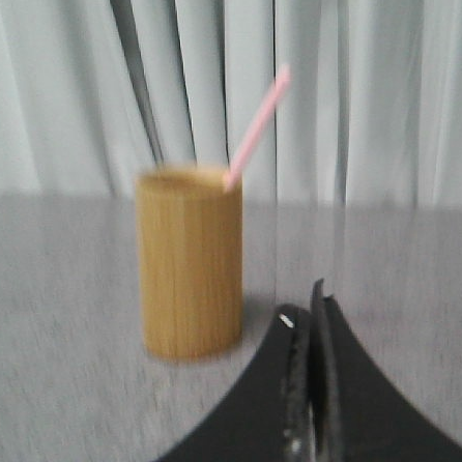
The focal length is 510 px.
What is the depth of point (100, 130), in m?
0.799
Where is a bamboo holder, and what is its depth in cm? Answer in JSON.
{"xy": [190, 221], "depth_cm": 36.3}
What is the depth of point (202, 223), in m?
0.366
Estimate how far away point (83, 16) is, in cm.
74.7
